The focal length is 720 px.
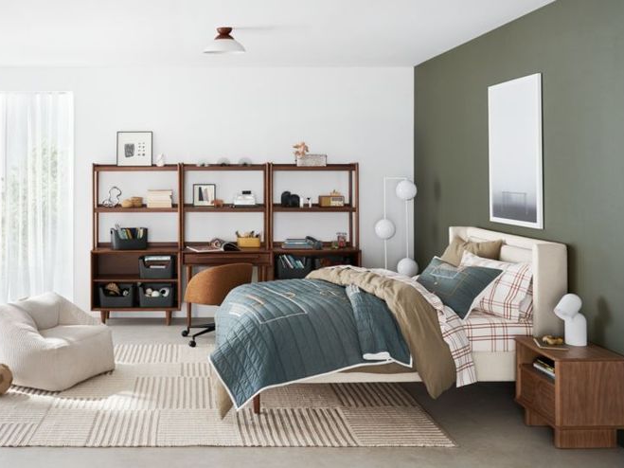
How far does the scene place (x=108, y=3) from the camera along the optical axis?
4807 mm

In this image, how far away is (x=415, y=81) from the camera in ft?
25.1

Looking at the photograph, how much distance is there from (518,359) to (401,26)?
2.75 meters

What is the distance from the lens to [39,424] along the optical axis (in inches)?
163

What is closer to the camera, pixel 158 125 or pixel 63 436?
pixel 63 436

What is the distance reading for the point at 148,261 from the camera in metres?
7.19

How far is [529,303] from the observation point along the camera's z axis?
4.56 m

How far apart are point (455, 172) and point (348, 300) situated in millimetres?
2402

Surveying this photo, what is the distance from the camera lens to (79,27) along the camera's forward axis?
556 cm

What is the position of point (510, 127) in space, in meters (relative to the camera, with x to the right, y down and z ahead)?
(1.47, -0.79, 5.35)

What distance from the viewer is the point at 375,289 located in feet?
15.2

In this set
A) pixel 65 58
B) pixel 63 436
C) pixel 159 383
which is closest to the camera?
pixel 63 436

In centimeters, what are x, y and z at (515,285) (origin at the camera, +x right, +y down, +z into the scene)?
(128, 33, 457)

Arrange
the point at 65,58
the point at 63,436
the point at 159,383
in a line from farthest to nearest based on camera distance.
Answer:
the point at 65,58 → the point at 159,383 → the point at 63,436

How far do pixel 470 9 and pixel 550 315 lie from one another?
2176mm

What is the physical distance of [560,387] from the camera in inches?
150

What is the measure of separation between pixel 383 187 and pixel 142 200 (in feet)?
8.37

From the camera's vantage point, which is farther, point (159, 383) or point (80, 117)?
point (80, 117)

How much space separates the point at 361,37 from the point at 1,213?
4.19 m

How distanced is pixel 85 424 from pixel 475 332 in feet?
7.77

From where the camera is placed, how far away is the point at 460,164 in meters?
6.45

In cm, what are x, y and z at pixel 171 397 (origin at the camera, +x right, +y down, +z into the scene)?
(-92, 107, 472)

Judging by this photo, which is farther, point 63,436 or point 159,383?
point 159,383
